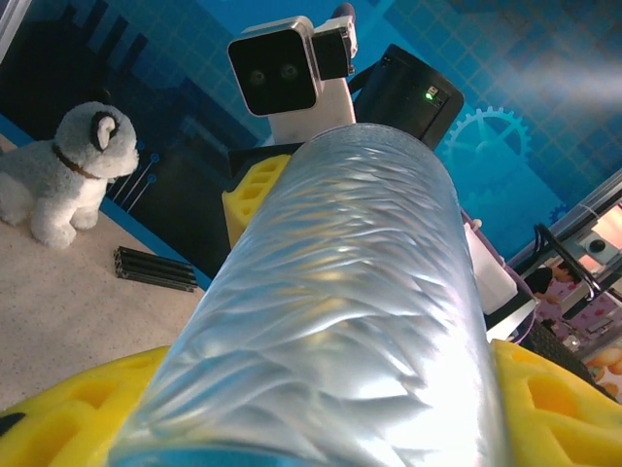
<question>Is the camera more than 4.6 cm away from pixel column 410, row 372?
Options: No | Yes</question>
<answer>Yes</answer>
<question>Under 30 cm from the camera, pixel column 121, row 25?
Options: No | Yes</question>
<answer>No</answer>
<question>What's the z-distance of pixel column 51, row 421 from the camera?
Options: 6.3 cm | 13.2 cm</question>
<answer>6.3 cm</answer>
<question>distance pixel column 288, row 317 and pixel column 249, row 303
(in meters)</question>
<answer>0.009 m</answer>
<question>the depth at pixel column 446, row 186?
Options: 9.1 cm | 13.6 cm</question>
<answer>13.6 cm</answer>
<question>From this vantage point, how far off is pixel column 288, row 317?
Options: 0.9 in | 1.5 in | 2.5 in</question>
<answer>2.5 in</answer>
